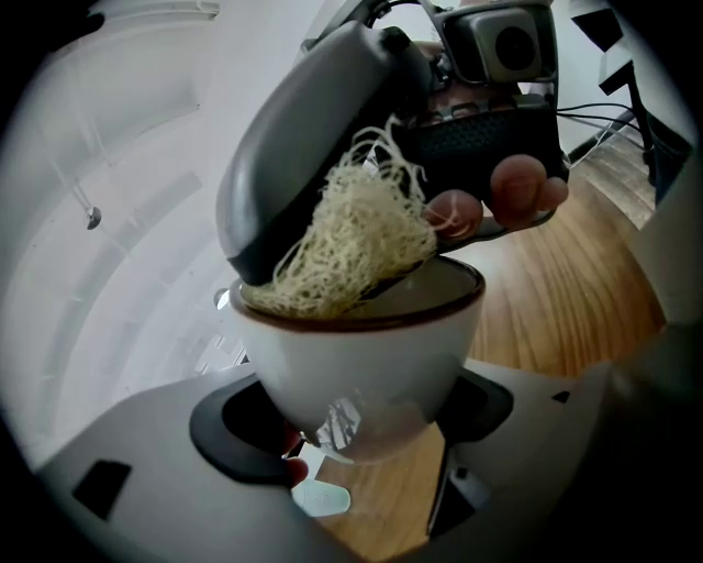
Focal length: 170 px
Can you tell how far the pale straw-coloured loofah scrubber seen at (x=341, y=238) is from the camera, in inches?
About 2 inches from the camera.

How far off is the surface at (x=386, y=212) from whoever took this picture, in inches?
Depth: 2 inches.

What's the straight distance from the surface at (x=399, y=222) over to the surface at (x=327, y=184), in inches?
They're about 1 inch apart.

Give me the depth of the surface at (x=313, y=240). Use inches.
It's about 2 inches away.

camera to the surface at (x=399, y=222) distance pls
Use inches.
Approximately 2 inches.

